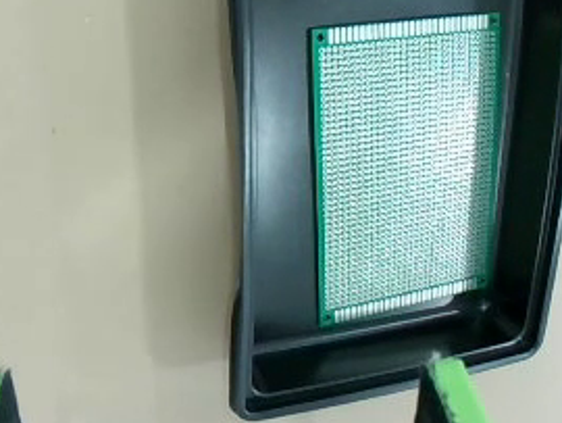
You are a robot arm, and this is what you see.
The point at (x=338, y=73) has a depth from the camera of 27 centimeters.
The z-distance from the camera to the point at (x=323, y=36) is 26 centimeters.
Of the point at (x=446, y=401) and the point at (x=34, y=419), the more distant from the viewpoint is the point at (x=34, y=419).
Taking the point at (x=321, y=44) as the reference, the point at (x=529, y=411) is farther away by 12 centimeters.
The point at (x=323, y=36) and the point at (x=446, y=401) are 16 centimeters apart.
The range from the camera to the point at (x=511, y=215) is 31 centimeters.
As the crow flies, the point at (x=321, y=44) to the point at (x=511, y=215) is 11 centimeters.
